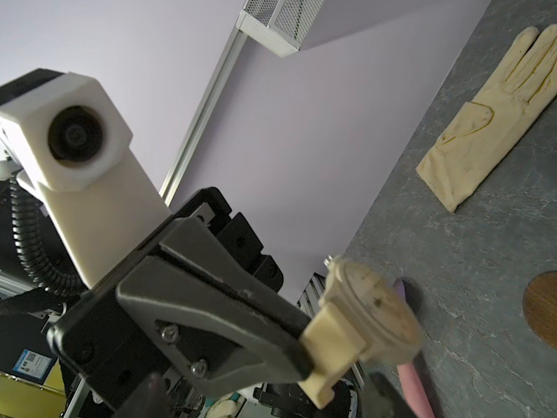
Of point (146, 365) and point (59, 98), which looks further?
point (146, 365)

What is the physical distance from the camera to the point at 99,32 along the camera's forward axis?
23.09 inches

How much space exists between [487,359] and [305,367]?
0.344 meters

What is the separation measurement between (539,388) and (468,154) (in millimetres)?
295

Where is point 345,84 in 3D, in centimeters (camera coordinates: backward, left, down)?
(-67.2, -13.1, -23.1)

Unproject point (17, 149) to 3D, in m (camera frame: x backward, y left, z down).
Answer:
(-0.113, 0.091, -0.019)

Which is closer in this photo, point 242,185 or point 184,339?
point 184,339

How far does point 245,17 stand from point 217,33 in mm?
125

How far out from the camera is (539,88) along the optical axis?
17.18 inches

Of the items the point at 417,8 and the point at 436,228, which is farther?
the point at 417,8

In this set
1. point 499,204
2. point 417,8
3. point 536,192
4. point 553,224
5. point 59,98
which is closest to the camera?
point 59,98

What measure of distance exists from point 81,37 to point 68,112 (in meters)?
0.606

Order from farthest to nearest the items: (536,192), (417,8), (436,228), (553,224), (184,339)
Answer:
(417,8)
(436,228)
(536,192)
(553,224)
(184,339)

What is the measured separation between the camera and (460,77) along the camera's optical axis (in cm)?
61.0

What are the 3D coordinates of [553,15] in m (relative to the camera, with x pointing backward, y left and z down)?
(-0.477, -0.375, -0.248)

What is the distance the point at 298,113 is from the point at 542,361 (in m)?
0.508

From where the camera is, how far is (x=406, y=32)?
2.177ft

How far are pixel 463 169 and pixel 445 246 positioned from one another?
0.360 feet

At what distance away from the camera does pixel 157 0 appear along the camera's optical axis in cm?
58.7

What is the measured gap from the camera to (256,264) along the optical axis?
19.1 centimetres

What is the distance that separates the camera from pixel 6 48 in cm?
57.1

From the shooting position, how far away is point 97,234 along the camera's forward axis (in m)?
0.139

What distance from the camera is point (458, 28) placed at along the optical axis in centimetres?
67.2
